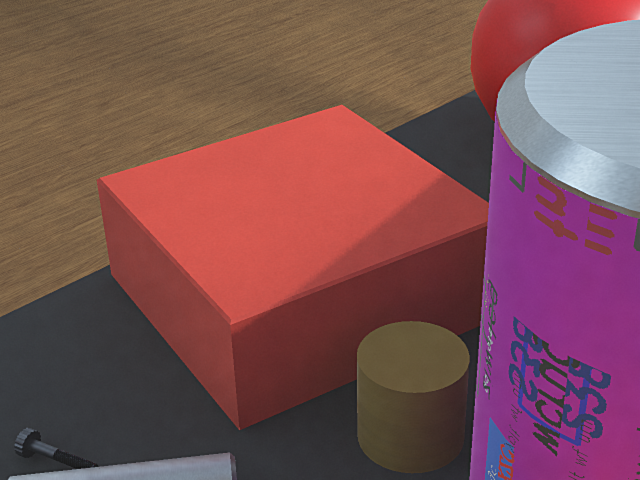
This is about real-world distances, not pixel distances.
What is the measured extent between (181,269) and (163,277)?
0.052ft

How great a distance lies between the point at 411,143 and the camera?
16.07 inches

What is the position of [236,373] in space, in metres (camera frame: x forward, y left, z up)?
(0.269, 0.021, -0.033)

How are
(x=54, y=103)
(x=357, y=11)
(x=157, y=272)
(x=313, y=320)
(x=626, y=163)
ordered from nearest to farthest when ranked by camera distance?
(x=626, y=163) < (x=313, y=320) < (x=157, y=272) < (x=54, y=103) < (x=357, y=11)

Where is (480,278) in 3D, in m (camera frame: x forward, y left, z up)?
(0.303, -0.045, -0.011)

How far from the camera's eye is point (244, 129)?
213.2 cm

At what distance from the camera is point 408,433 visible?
25.9 centimetres

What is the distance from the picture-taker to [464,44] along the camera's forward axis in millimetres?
2453

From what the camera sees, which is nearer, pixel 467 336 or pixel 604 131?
pixel 604 131

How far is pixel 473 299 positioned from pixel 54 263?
5.002ft

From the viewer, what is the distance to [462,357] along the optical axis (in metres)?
0.262

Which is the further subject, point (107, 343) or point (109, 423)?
point (107, 343)

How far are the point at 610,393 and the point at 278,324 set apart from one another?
122 mm

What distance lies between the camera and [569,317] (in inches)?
6.23

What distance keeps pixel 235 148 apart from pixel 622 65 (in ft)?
0.583

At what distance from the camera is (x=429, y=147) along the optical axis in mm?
405

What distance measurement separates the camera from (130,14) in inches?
104.55
